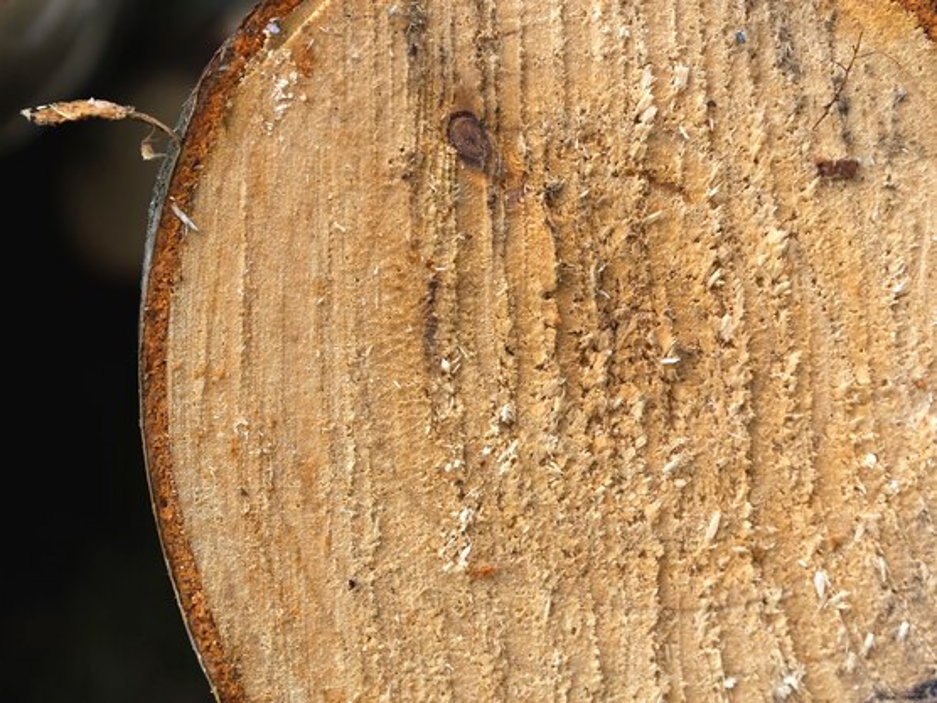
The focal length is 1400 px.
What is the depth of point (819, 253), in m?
0.35
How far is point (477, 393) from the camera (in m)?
0.35
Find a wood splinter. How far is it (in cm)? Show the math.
Position in the image: (98, 113)
Edges: (22, 110), (177, 135)
Size in pixels = √((177 − 22)² + (135 − 110)²) = 157 px
Actual size ≈ 4.0 cm
Distance from the camera = focal length × actual size ÷ size in pixels = 1400 × 4.0 ÷ 157 = 35.7 cm
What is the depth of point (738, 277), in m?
0.35
